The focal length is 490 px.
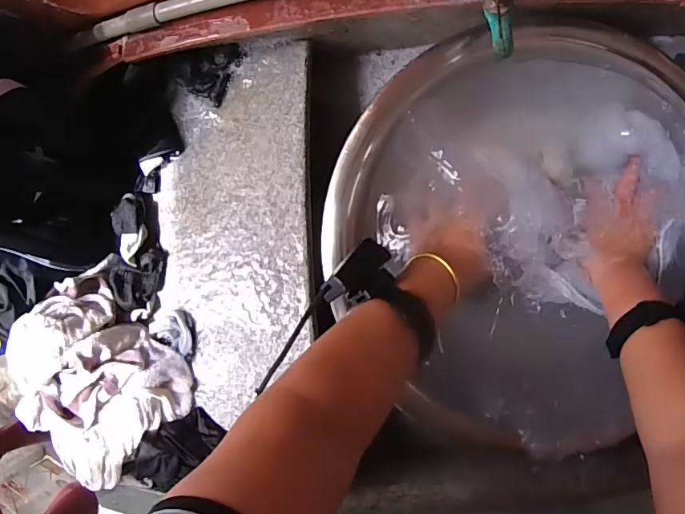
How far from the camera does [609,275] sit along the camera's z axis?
0.472m

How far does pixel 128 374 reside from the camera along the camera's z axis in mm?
505

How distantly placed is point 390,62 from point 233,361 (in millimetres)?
399

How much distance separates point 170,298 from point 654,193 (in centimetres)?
57.4

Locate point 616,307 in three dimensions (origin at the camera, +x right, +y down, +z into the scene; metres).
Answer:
(0.276, 0.059, 0.448)

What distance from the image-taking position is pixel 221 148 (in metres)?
0.537

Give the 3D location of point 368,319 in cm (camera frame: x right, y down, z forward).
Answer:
(2.0, 4.9, 39.0)

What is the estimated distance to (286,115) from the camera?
1.701 ft

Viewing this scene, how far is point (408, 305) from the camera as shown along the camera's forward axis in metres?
0.428

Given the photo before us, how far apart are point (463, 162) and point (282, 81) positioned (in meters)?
0.220

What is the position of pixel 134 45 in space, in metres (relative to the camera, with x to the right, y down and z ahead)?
(-0.237, -0.212, 0.464)

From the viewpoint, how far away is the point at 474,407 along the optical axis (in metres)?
0.512

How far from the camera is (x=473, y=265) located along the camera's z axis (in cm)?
50.8

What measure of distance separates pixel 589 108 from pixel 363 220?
28.6 cm

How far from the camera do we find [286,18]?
42.5 centimetres

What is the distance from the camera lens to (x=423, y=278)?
1.465 feet
